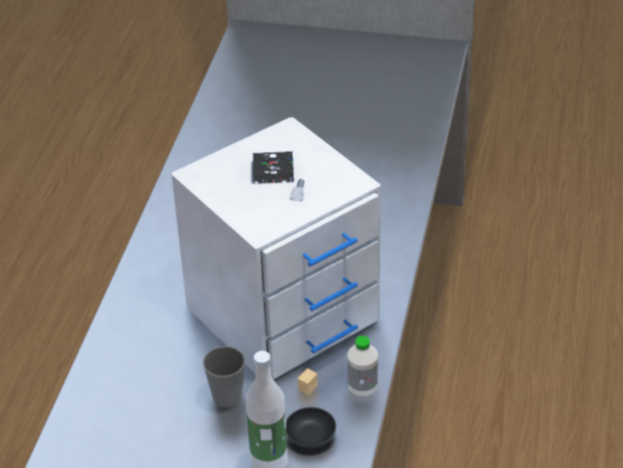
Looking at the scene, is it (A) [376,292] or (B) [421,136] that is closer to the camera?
(A) [376,292]

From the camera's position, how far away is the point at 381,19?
410.3cm

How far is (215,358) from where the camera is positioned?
9.990 ft

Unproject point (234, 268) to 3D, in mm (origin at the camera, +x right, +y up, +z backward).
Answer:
(-161, -72, -2977)

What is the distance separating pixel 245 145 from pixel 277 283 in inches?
13.70

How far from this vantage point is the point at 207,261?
307.6 centimetres

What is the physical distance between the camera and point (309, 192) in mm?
2979

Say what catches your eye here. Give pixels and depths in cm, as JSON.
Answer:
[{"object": "bottle", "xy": [362, 368], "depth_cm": 301.0}, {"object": "box", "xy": [273, 167], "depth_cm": 300.1}]

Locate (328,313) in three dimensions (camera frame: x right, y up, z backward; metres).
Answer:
(0.037, -0.171, -3.093)

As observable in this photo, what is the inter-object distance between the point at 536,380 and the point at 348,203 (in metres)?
1.196

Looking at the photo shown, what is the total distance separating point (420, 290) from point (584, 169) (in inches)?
30.97

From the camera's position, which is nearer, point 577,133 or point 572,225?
point 572,225

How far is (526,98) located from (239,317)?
2.148 metres

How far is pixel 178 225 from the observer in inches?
123.03

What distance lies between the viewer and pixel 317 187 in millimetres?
2991

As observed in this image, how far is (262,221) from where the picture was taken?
291.2cm

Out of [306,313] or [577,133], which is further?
[577,133]

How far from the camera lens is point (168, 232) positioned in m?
3.488
